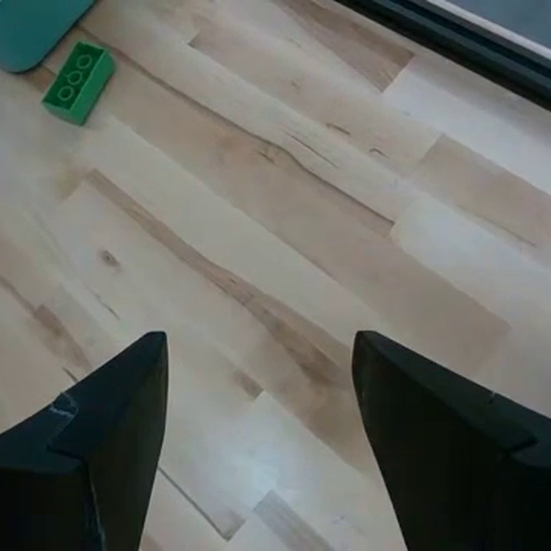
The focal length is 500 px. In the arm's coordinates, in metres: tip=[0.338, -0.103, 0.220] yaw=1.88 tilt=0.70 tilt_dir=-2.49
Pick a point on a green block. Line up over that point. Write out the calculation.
Green block: at (69, 100)
Where the gripper would land: (337, 399)
Gap right in the picture ≈ -0.200 m
Gap up in the picture ≈ 0.238 m
Picture right, in the arm's axes = (cos(yaw), sin(yaw)) = (cos(1.88), sin(1.88)) = (-0.304, 0.953)
Picture up, in the arm's axes = (-sin(yaw), cos(yaw)) = (-0.953, -0.304)
Move = gap right * picture right + gap up * picture up = -0.200 * (-0.304, 0.953) + 0.238 * (-0.953, -0.304) = (-0.166, -0.263) m
Target = tip + move = (0.338, -0.103) + (-0.166, -0.263) = (0.172, -0.366) m
Distance to move = sqrt((-0.166)^2 + (-0.263)^2) = 0.311 m
Already lined up (within 0.02 m)? 0.311 >= 0.02, so no
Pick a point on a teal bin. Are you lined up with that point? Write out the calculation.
Teal bin: at (22, 28)
Where the gripper would land: (337, 399)
Gap right in the picture ≈ -0.235 m
Gap up in the picture ≈ 0.296 m
Picture right, in the arm's axes = (cos(yaw), sin(yaw)) = (cos(1.88), sin(1.88)) = (-0.304, 0.953)
Picture up, in the arm's axes = (-sin(yaw), cos(yaw)) = (-0.953, -0.304)
Move = gap right * picture right + gap up * picture up = -0.235 * (-0.304, 0.953) + 0.296 * (-0.953, -0.304) = (-0.211, -0.314) m
Target = tip + move = (0.338, -0.103) + (-0.211, -0.314) = (0.127, -0.417) m
Distance to move = sqrt((-0.211)^2 + (-0.314)^2) = 0.378 m
Lined up (within 0.02 m)? 0.378 >= 0.02, so no
